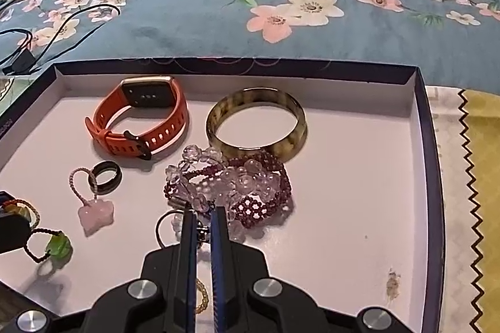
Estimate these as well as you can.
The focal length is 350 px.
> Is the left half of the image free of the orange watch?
no
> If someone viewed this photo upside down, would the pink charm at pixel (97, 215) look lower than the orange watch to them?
no
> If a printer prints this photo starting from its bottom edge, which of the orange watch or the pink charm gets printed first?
the pink charm
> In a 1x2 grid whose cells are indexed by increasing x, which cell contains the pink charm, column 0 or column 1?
column 0
